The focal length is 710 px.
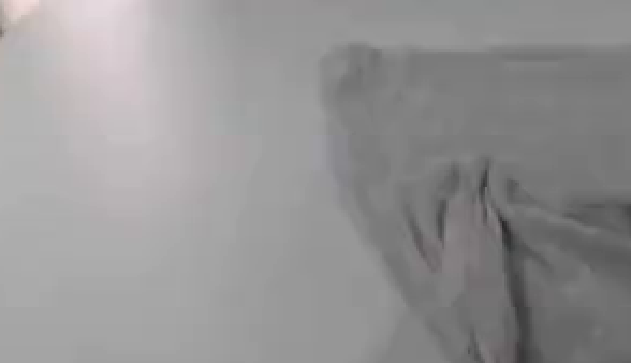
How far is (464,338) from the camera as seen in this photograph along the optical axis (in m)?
0.232

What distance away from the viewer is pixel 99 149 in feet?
1.297

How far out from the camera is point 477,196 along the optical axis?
0.300m

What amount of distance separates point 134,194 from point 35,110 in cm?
12.0

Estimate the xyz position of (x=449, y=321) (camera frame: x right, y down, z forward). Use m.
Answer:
(0.047, 0.049, 0.243)

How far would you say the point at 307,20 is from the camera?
545 mm

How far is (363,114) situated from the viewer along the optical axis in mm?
399

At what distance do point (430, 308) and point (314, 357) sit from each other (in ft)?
0.148

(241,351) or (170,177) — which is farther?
(170,177)

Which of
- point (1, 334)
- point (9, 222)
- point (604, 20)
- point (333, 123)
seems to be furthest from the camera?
point (604, 20)

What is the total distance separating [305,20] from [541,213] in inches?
12.21

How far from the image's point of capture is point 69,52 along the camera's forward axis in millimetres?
514

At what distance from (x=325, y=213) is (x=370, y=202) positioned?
2.1 cm

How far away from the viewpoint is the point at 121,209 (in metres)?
0.343

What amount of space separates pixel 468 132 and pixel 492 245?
11.6 cm

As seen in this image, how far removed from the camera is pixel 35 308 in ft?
0.947

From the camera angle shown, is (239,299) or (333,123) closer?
(239,299)

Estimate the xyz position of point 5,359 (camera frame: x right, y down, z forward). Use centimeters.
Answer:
(-10.5, 6.2, 26.6)

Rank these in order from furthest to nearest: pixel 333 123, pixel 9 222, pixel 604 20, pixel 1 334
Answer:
pixel 604 20, pixel 333 123, pixel 9 222, pixel 1 334

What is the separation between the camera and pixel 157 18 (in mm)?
565

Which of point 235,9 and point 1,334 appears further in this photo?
point 235,9

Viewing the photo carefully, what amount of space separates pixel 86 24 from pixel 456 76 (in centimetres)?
28.1

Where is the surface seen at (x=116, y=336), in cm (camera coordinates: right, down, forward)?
(-7.0, 5.6, 27.0)
